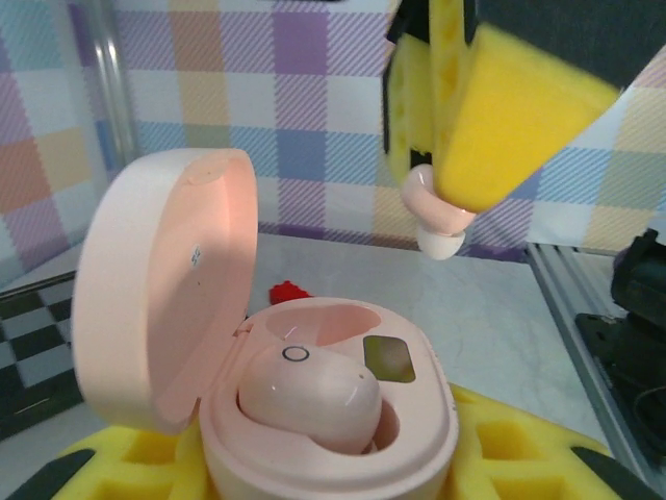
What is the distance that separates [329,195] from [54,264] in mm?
447

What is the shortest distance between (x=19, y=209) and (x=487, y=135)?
68.7 cm

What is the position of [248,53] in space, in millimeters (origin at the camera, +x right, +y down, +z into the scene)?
(-128, -321, 659)

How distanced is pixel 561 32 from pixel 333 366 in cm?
8.1

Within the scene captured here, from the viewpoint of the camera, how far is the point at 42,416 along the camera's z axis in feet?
1.141

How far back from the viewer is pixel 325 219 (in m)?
0.759

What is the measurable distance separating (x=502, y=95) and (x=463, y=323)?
43.8 centimetres

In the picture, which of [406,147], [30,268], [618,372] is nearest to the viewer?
[406,147]

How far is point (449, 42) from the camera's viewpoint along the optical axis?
0.324ft

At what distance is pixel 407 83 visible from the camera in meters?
0.128

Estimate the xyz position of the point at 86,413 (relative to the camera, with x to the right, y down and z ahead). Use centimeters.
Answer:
(-21.4, 14.4, 36.0)

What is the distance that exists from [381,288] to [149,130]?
1.727 ft

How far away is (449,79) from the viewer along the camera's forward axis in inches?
3.88

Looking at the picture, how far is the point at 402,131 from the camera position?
13.0 centimetres

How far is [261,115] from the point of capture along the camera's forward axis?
0.700 m

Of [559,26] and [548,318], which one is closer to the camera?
[559,26]

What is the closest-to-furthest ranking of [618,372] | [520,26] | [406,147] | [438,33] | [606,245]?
[520,26]
[438,33]
[406,147]
[618,372]
[606,245]

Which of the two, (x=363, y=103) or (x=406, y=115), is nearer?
(x=406, y=115)

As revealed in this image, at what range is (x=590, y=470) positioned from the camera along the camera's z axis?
0.187ft

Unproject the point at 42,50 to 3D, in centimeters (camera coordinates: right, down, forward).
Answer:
(-41.9, -29.5, 59.4)

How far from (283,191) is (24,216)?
0.401 m

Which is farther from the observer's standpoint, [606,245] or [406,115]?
[606,245]

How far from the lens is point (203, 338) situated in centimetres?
8.2
